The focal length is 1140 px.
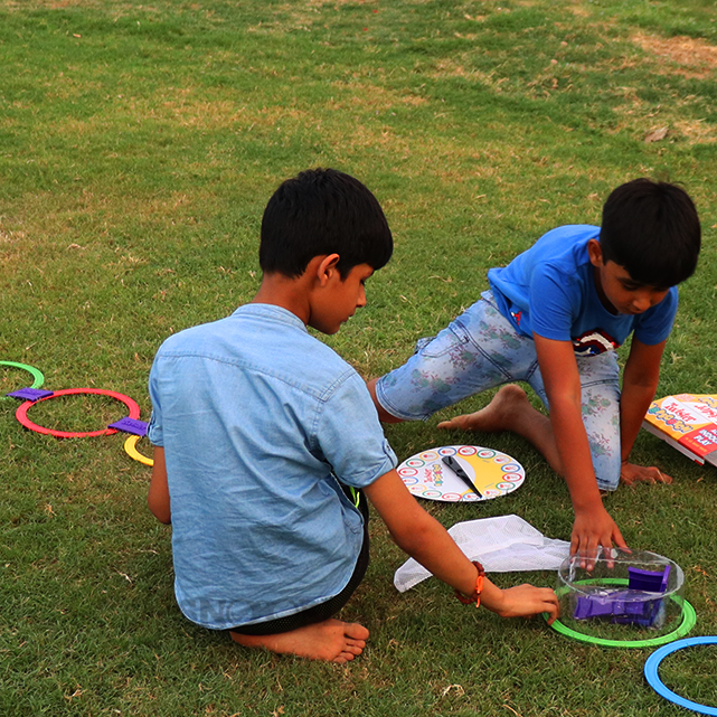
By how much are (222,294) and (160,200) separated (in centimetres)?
177

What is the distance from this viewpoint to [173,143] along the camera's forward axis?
29.2ft

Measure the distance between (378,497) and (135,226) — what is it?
4.45m

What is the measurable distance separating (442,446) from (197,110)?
5.81 m

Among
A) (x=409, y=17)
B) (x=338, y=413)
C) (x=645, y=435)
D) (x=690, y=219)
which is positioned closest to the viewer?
(x=338, y=413)

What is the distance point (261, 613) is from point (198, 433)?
578mm

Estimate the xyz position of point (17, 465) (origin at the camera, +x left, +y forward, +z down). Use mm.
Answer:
(1338, 4404, 420)

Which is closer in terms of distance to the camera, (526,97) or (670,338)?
(670,338)

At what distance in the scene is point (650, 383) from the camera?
448cm

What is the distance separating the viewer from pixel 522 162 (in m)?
8.76

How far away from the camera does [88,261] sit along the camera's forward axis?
6.55 m

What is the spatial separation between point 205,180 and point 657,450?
4286 millimetres

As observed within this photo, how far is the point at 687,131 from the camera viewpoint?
9.56m

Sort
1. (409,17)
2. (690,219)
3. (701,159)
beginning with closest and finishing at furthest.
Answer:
1. (690,219)
2. (701,159)
3. (409,17)

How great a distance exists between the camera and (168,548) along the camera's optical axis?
3.90m

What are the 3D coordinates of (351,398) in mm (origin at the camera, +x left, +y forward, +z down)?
(19, 3042, 108)

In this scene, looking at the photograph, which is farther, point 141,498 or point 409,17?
point 409,17

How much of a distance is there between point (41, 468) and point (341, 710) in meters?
1.83

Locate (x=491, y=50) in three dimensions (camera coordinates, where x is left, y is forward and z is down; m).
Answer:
(-1.31, 11.52, -3.04)

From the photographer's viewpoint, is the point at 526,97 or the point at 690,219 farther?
the point at 526,97

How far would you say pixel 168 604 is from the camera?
357 cm

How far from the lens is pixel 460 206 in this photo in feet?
25.3

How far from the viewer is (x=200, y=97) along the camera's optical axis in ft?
33.3
